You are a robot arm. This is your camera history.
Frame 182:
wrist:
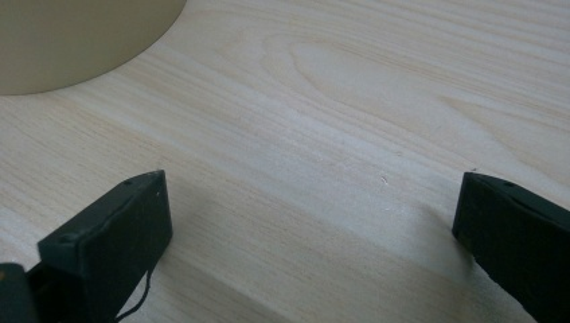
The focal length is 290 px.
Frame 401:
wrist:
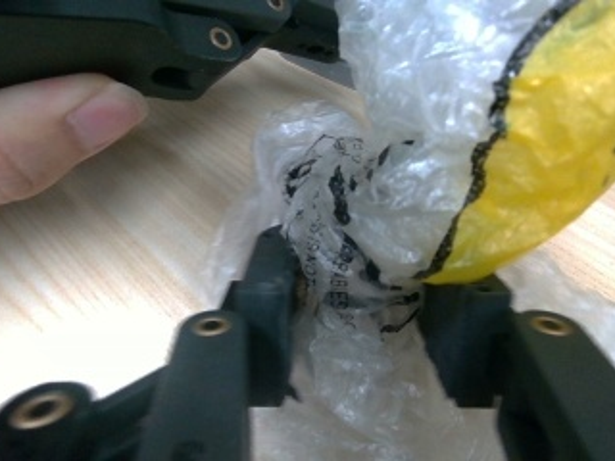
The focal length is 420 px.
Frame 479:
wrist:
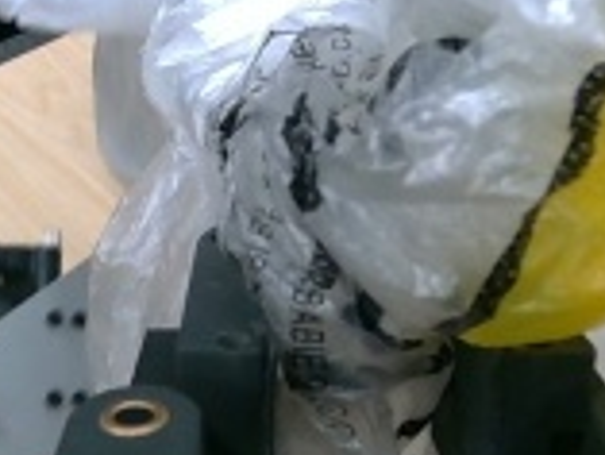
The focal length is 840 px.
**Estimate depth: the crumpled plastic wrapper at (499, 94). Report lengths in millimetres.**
62 millimetres.

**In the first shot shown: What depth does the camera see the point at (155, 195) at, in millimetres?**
75 millimetres.

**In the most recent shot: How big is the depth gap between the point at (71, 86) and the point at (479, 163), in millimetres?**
431 millimetres.

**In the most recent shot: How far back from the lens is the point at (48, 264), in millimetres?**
249 millimetres.

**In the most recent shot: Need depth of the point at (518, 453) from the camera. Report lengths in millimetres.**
77 millimetres.

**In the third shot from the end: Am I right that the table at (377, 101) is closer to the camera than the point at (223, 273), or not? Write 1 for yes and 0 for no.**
0

